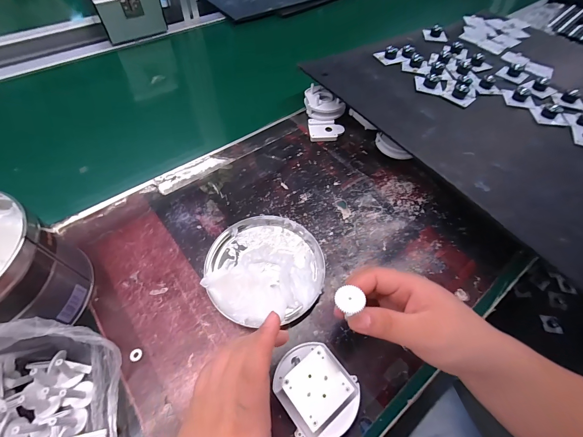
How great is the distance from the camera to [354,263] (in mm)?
333

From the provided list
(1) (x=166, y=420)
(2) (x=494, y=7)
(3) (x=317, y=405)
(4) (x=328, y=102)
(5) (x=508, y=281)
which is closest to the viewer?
(3) (x=317, y=405)

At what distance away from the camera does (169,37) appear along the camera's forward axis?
26.07 inches

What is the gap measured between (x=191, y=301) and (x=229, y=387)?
0.128m

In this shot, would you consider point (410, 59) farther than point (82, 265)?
Yes

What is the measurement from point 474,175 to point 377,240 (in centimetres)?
13.9

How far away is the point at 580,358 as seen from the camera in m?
0.704

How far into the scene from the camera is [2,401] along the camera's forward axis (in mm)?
224

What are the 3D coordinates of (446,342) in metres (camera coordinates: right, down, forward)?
(0.107, 0.085, 0.198)

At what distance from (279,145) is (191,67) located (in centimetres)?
55.6

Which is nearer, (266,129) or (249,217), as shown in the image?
(249,217)

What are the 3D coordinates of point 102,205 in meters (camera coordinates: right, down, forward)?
(-0.241, -0.017, 0.366)

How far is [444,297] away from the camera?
0.213 metres

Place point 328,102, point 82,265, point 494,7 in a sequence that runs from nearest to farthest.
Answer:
1. point 82,265
2. point 328,102
3. point 494,7

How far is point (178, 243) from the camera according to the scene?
13.37 inches

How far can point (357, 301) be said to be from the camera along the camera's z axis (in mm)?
193

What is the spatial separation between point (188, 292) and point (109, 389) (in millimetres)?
102

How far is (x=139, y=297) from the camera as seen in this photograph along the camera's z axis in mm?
302

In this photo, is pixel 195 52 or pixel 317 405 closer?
pixel 317 405

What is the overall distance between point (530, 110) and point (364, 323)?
0.460 meters

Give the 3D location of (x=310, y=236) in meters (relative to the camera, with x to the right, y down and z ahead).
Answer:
(0.023, 0.021, 0.339)

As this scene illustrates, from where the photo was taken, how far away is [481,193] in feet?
1.067

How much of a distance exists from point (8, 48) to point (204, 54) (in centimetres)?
43.3
